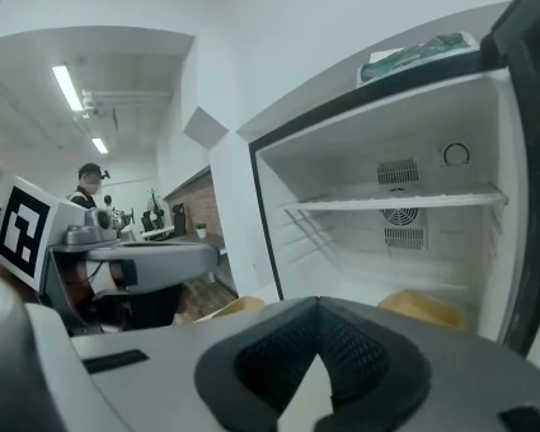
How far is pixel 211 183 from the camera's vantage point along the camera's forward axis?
1980mm

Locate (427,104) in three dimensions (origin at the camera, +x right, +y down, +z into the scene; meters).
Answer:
(0.158, -0.119, 0.137)

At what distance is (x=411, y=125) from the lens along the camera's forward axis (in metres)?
0.204

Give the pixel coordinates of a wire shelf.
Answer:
(400, 201)

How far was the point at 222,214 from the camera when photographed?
1.292m

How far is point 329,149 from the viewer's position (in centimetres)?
35.1

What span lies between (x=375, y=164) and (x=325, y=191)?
0.459 feet

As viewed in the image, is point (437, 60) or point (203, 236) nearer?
point (437, 60)

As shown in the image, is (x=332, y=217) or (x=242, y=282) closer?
(x=332, y=217)

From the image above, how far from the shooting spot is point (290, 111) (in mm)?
761

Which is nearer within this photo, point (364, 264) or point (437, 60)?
point (437, 60)

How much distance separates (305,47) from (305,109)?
28.1 centimetres

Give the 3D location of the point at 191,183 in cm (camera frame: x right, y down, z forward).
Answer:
(-105.7, -41.7, 256.9)

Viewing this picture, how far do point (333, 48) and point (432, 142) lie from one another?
0.402 metres

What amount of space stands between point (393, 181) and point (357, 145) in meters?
0.110

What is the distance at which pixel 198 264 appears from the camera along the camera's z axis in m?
0.168

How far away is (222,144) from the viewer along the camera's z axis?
107.5 cm

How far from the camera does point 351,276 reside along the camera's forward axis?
1.611 ft
